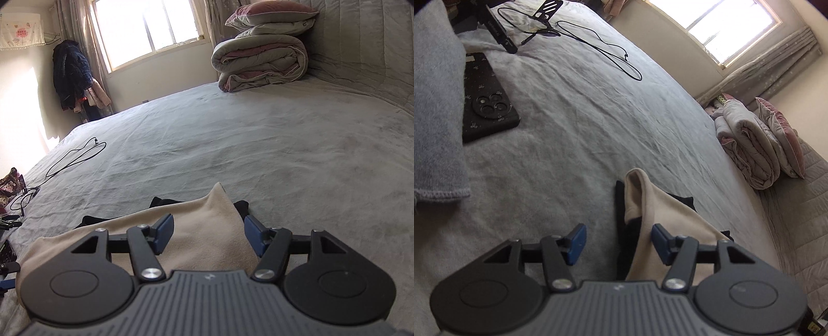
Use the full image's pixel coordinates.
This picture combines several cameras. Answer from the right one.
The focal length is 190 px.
What's the distance from my viewpoint to the phone @ (489, 101)?
The camera is 0.159 meters from the phone @ (489, 101).
What's the distance from my viewpoint to point (706, 300)?
The camera is 0.050 meters from point (706, 300).
What's the distance from my viewpoint to the black garment @ (626, 248)?
The camera is 0.179 meters from the black garment @ (626, 248).
What's the distance from my viewpoint to point (521, 95)?
The camera is 0.201 meters from point (521, 95).
What's the distance from my viewpoint to point (558, 30)?
The camera is 0.418 meters from point (558, 30).
What's the distance from my viewpoint to point (572, 94)?
The camera is 0.276 meters from point (572, 94).
Say the depth of point (616, 98).
I'd estimate 0.370 meters.
Could you estimate how far point (591, 17) is from the camera?
0.878 meters.
